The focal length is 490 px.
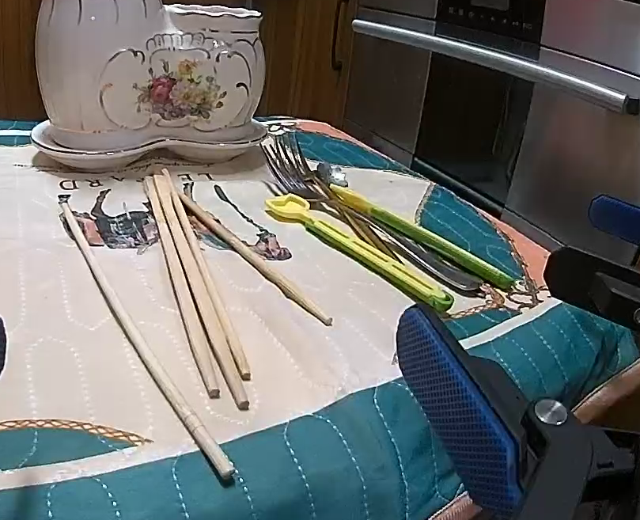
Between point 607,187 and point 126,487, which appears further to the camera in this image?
point 607,187

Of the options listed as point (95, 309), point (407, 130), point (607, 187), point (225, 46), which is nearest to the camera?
point (95, 309)

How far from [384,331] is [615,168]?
420 mm

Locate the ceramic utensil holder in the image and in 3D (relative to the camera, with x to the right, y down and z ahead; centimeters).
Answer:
[145,54], at (-11.0, -13.3, 28.1)

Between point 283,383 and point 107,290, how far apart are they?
0.294 feet

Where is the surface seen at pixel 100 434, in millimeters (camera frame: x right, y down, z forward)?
(-66, 58, 138)

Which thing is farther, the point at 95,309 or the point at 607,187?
the point at 607,187

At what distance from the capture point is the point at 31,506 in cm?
11.0

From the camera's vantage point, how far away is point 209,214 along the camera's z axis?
0.284 m

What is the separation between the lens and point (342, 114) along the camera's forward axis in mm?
895

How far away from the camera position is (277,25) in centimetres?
103.4

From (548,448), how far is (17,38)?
3.962ft

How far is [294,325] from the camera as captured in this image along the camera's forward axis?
0.206m

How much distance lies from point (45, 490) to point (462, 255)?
0.804 ft

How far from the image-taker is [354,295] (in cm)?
24.2

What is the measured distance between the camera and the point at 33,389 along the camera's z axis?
0.145 metres

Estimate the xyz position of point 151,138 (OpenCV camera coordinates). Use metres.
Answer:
(-0.121, -0.087, 0.331)

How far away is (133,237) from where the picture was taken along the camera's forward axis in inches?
9.94

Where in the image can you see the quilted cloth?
(13, 512)
